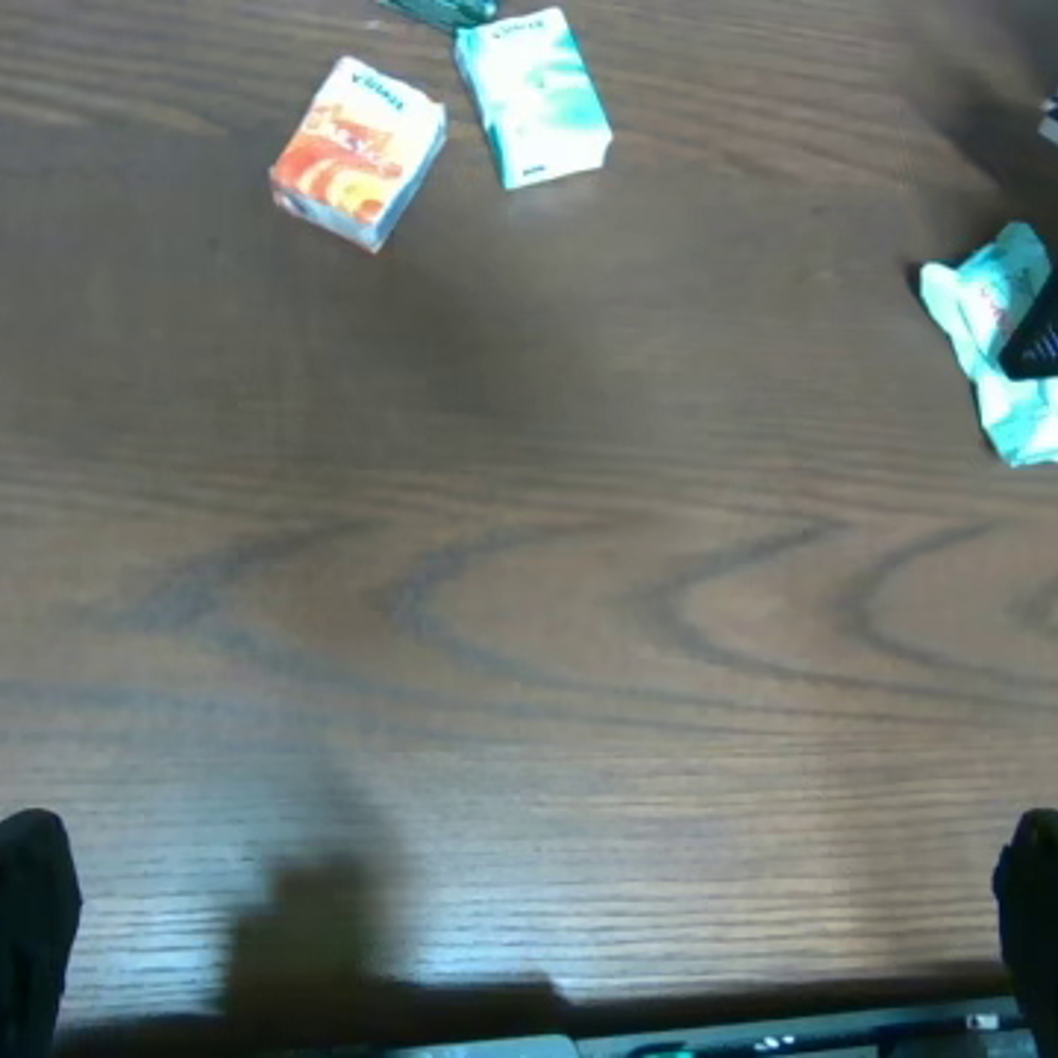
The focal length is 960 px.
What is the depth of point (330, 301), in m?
0.429
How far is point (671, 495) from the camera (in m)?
0.441
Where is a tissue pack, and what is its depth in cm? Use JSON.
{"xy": [515, 54], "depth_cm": 43.9}
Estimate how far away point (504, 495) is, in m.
0.426
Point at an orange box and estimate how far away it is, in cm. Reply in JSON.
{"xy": [354, 163], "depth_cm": 41.4}
